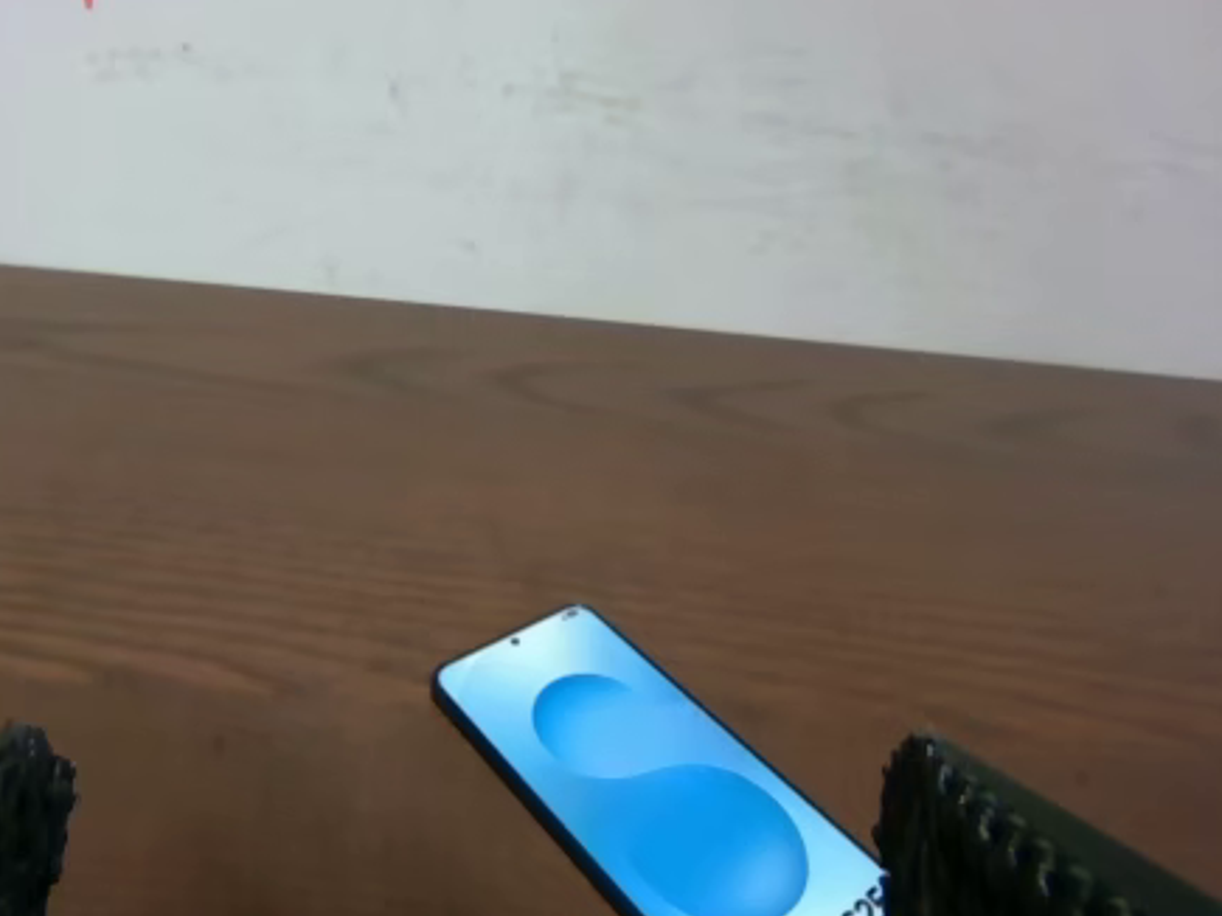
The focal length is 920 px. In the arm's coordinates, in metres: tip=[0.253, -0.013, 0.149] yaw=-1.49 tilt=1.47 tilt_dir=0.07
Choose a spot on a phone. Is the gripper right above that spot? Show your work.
Phone: at (740, 880)
Going straight down, the gripper lands: below the picture
Gap right in the picture ≈ 0.094 m
Gap up in the picture ≈ 0.096 m
Picture right, in the arm's axes = (cos(yaw), sin(yaw)) = (cos(-1.49), sin(-1.49)) = (0.081, -0.997)
Picture up, in the arm's axes = (-sin(yaw), cos(yaw)) = (0.997, 0.081)
Move = gap right × picture right + gap up × picture up = 0.094 × (0.081, -0.997) + 0.096 × (0.997, 0.081) = (0.103, -0.086) m
Target = tip + move = (0.253, -0.013) + (0.103, -0.086) = (0.356, -0.099) m
Distance to move = √(0.103² + (-0.086)²) = 0.134 m
Lined up (within 0.02 m)? 0.134 ≥ 0.02, so no
